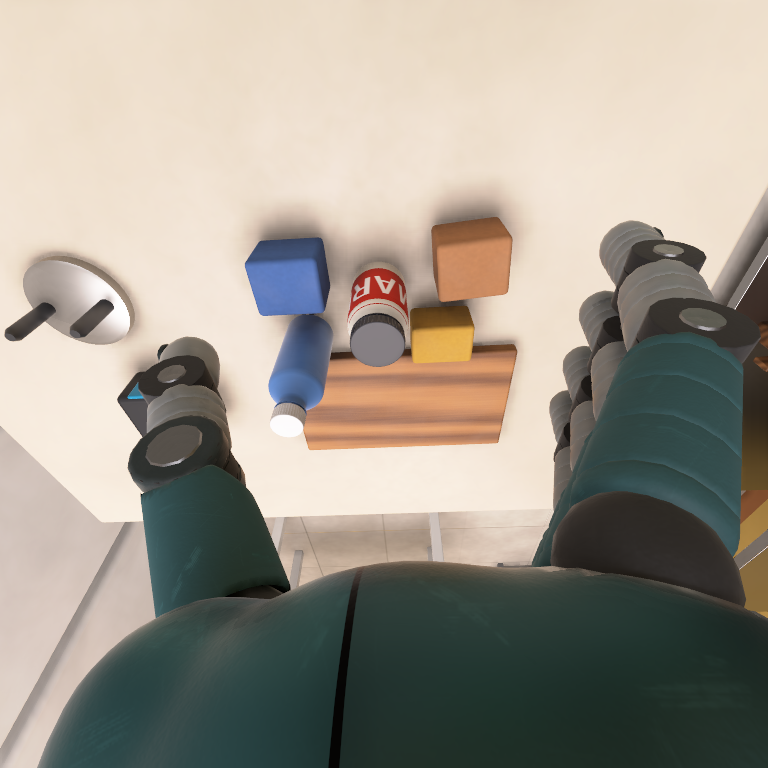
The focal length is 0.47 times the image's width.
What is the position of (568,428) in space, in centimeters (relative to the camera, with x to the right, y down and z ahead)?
(6.9, 1.7, 14.3)

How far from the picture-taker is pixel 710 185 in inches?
14.63

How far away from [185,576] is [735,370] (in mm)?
103

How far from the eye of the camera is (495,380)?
511mm

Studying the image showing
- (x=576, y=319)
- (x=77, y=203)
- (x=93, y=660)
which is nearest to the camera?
(x=77, y=203)

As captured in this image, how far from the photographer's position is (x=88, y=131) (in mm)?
343

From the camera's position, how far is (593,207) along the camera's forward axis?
0.385 m

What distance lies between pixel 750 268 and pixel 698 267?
5.056 feet

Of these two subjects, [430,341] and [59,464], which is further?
[59,464]

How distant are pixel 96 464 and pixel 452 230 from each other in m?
0.694

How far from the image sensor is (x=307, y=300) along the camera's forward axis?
0.386 metres

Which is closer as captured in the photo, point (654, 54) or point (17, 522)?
point (654, 54)

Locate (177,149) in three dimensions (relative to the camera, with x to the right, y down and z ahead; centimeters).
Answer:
(-19.0, -21.6, 35.2)

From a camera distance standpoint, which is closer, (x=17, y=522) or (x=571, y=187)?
(x=571, y=187)

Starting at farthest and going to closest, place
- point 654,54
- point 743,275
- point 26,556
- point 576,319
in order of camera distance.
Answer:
point 26,556 → point 743,275 → point 576,319 → point 654,54

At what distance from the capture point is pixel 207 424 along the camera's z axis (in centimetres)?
10.2

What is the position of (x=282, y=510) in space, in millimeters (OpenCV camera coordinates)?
(-201, 250, 757)

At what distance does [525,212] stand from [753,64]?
19.6 centimetres

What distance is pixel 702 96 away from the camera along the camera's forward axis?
0.326 m

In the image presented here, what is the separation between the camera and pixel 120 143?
349 millimetres

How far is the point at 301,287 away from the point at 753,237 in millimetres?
1561

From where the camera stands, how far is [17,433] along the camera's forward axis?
0.607 metres

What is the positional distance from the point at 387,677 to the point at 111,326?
0.550 metres
